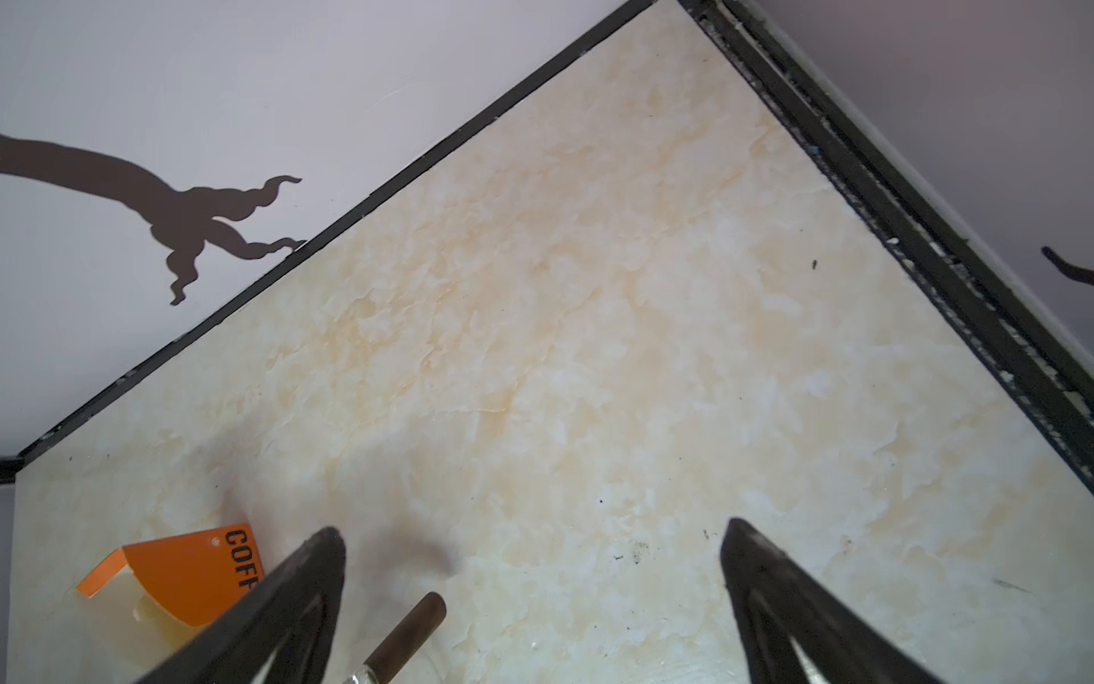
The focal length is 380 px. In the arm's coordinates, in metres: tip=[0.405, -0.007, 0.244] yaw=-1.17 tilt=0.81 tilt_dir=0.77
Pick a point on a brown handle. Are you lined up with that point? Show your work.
Brown handle: at (408, 633)
Spot straight below the gripper: (631, 473)
Gap right in the image ≈ -0.157 m
Gap up in the image ≈ -0.101 m
Image right, in the arm's axes = (cos(yaw), sin(yaw)) = (cos(-1.17), sin(-1.17)) = (0.390, -0.921)
Image up, in the arm's axes = (-sin(yaw), cos(yaw)) = (0.921, 0.390)
Move = gap right · image right + gap up · image up = -0.157 · (0.390, -0.921) + (-0.101) · (0.921, 0.390) = (-0.154, 0.105) m
Target = tip + move = (0.405, -0.007) + (-0.154, 0.105) = (0.251, 0.098) m
Distance to move = √((-0.154)² + 0.105²) = 0.186 m
Lined up (within 0.02 m)? 0.186 ≥ 0.02, so no
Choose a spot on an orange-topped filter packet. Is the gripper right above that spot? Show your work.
Orange-topped filter packet: at (190, 569)
Spot straight below the gripper: (631, 473)
Gap right in the image ≈ -0.386 m
Gap up in the image ≈ -0.080 m
Image right, in the arm's axes = (cos(yaw), sin(yaw)) = (cos(-1.17), sin(-1.17)) = (0.390, -0.921)
Image up, in the arm's axes = (-sin(yaw), cos(yaw)) = (0.921, 0.390)
Move = gap right · image right + gap up · image up = -0.386 · (0.390, -0.921) + (-0.080) · (0.921, 0.390) = (-0.224, 0.324) m
Target = tip + move = (0.405, -0.007) + (-0.224, 0.324) = (0.181, 0.317) m
Distance to move = √((-0.224)² + 0.324²) = 0.394 m
Lined up (within 0.02 m)? 0.394 ≥ 0.02, so no
